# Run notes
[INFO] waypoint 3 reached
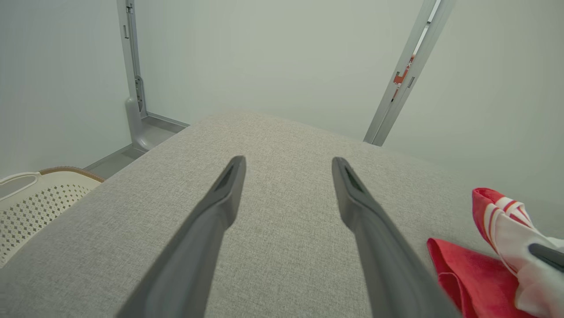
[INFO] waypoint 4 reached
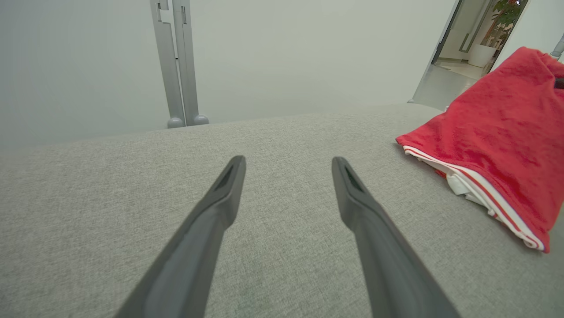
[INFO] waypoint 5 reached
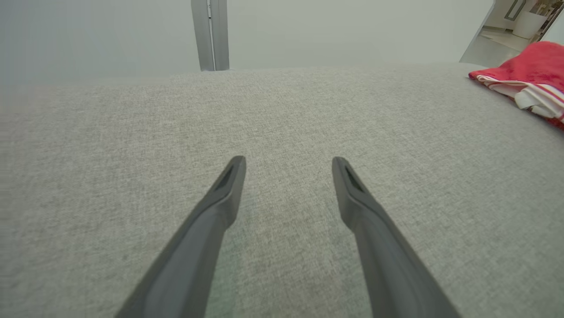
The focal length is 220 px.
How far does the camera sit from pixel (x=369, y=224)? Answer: 7.1cm
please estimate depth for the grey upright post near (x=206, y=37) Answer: 49.9cm
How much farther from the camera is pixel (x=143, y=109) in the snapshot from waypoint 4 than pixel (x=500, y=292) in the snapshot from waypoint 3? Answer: 33.2cm
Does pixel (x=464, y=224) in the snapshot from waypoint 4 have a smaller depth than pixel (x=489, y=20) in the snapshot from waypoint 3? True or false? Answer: true
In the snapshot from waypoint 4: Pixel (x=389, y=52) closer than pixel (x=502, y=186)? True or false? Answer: false
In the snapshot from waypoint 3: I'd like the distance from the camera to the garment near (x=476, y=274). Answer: 22.5cm
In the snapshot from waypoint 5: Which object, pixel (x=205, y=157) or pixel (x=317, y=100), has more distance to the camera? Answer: pixel (x=317, y=100)
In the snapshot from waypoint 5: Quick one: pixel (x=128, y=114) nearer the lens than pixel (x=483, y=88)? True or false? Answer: true
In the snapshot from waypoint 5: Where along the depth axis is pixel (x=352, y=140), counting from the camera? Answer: 17.2cm
